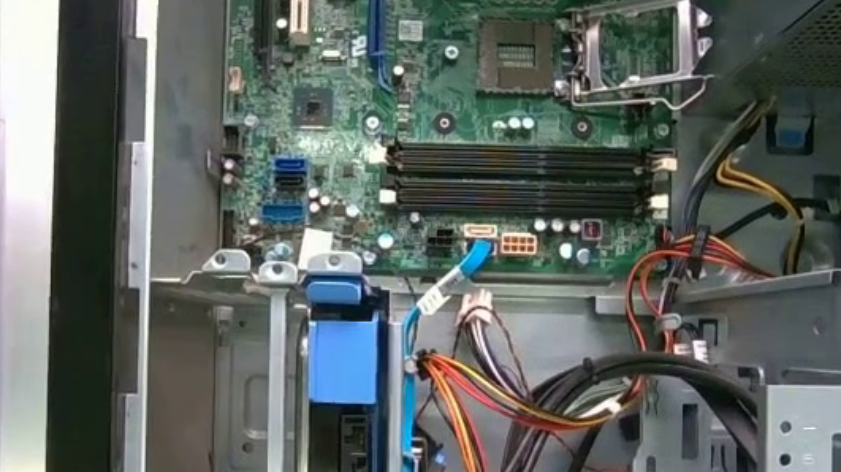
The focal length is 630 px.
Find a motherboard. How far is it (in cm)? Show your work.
Location: (401, 130)
Edge pixels: (226, 105), (669, 109)
Size in pixels = √((669 - 226)² + (109 - 105)²) = 443 px
Real size ≈ 24.1 cm
Distance from the camera = focal length × real size / size in pixels = 630 × 24.1 / 443 = 34.3 cm
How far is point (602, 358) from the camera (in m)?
0.294
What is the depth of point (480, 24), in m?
0.339
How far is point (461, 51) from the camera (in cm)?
34.0
